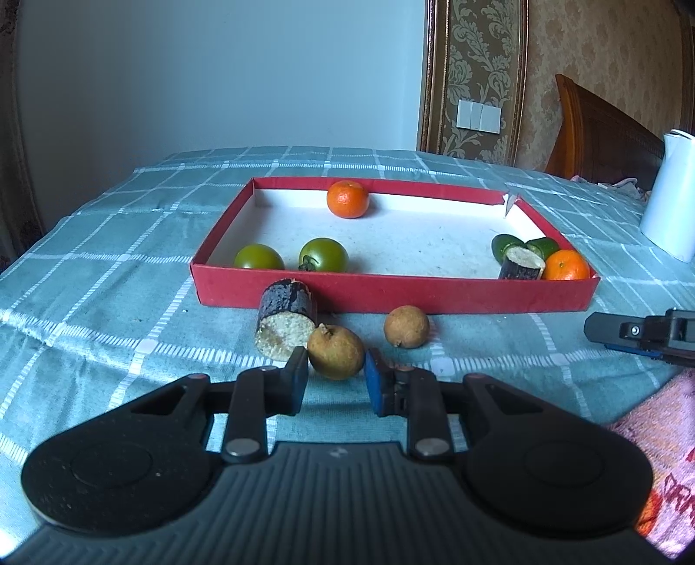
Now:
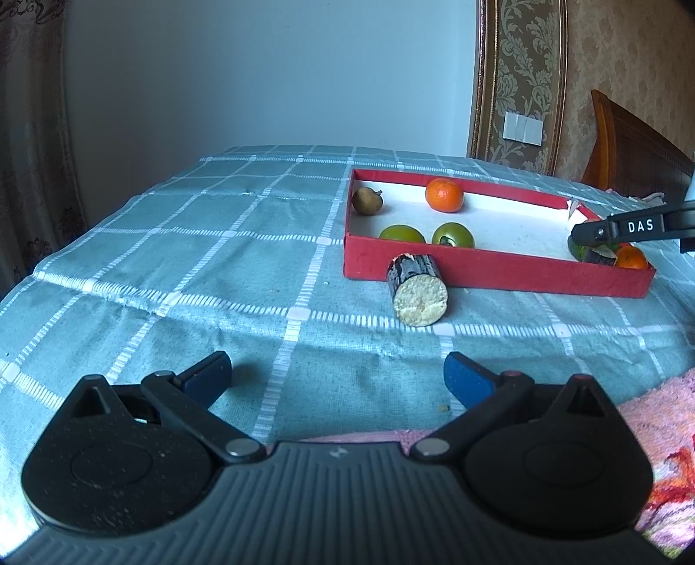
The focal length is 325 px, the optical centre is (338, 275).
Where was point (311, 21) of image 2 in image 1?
[251, 19]
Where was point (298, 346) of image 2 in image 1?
[137, 380]
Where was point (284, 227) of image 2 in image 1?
[174, 247]
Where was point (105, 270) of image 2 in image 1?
[20, 300]
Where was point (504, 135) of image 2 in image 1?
[458, 124]
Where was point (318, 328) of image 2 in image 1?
[157, 362]
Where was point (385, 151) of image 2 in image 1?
[320, 149]
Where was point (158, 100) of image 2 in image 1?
[104, 110]
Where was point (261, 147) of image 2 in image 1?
[198, 153]
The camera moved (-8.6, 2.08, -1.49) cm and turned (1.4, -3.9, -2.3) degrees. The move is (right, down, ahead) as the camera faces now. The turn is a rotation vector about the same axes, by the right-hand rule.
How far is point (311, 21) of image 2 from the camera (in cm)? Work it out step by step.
Same point in image 1: (251, 19)
Lens distortion: too large to triangulate
Depth by eye ~ 68.0 cm
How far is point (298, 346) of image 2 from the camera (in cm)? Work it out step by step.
Same point in image 1: (137, 380)
Lens distortion: too large to triangulate
Depth by eye ~ 17.3 cm
